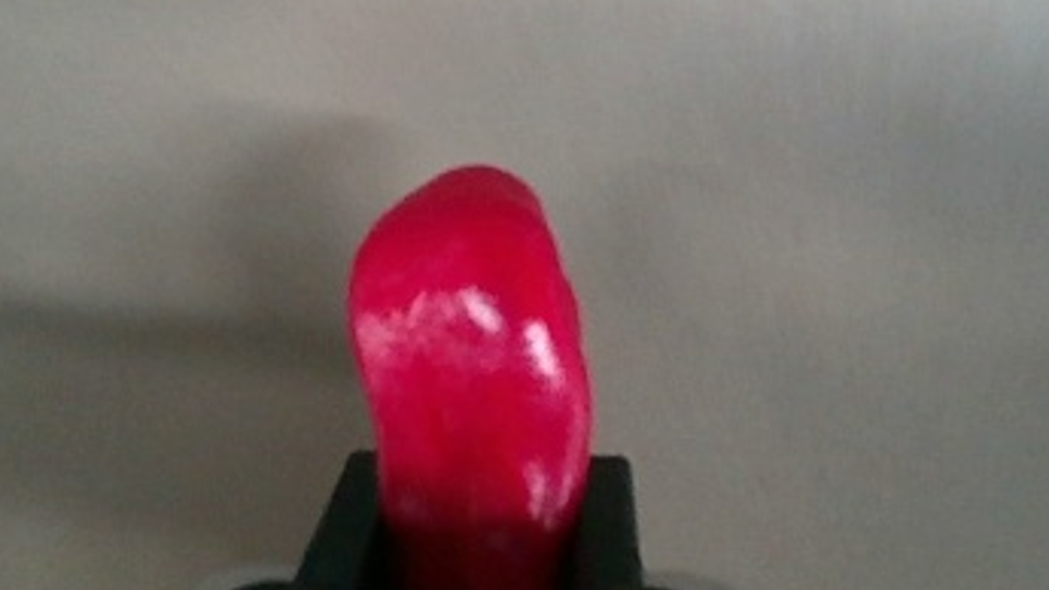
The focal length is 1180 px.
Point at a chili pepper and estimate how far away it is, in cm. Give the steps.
Pixel: (466, 402)
Edge pixels: (380, 508), (578, 500)
Size in the image = √((578 − 380)² + (508 − 500)²) = 198 px
True size ≈ 2.3 cm
Depth = focal length × true size / size in the image = 1180 × 2.3 / 198 = 13.7 cm
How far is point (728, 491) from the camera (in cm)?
20.7
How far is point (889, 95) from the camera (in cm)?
19.7
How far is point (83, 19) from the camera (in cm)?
17.4
